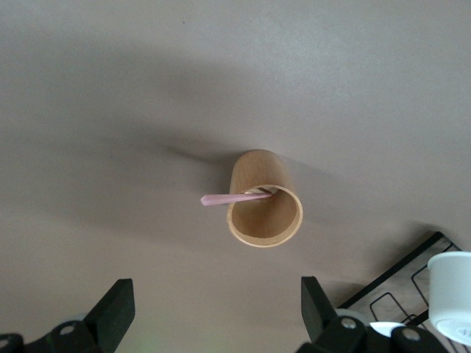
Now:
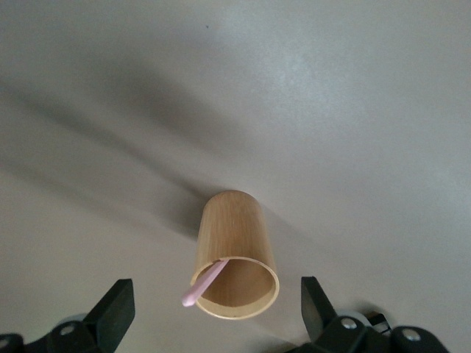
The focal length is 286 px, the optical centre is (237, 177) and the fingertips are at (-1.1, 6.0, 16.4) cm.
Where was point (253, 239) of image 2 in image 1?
[269, 173]
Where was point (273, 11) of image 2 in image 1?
out of view
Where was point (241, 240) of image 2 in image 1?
[259, 175]
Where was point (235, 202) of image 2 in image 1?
[254, 156]
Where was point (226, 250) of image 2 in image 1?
[246, 185]
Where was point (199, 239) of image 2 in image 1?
[229, 191]
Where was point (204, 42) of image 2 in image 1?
[185, 35]
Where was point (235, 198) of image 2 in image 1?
[253, 154]
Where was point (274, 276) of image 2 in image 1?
[294, 196]
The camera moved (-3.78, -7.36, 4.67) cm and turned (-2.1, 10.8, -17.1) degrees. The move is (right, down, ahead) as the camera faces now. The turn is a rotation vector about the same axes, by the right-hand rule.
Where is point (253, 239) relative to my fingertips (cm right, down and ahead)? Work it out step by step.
Same point in image 1: (269, 173)
Lens distortion: small
Without the rotation = (269, 173) rotated by (2.1, -10.8, 17.1) degrees = (217, 164)
Disparity in y = 164 - 239 = -75 px
Pixels from centre = 164 - 177 = -13 px
Depth = (focal length * move down - pixels from centre * move ahead) / disparity = (286 * (-7.36) - (-13) * 4.67) / (-75) = (-2104.96 - (-60.71)) / (-75) = -2044.25 / (-75) = 27.3 cm
Right of the camera = (x - centre x) * depth / focal length = (253 - 237) * 27.3 / 286 = 1.5 cm
Down from the camera = (y - centre y) * depth / focal length = (239 - 177) * 27.3 / 286 = 5.9 cm
Offset = (right, down, depth) - fingertips = (1.5, 5.9, 27.3) - (-1.1, 6.0, 16.4) = (2.6, -0.1, 10.9) cm
Would closing now pinch that exact spot? no
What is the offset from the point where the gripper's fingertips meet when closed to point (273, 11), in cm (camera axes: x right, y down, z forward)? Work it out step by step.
Same point in image 1: out of view, so can't triangulate
Estimated depth: about 27.6 cm
Right of the camera: about 3.5 cm
Down from the camera: about -16.3 cm
Offset = (right, down, depth) - fingertips = (3.5, -16.3, 27.6) - (-1.1, 6.0, 16.4) = (4.6, -22.3, 11.2) cm
Would closing now pinch that exact spot? no
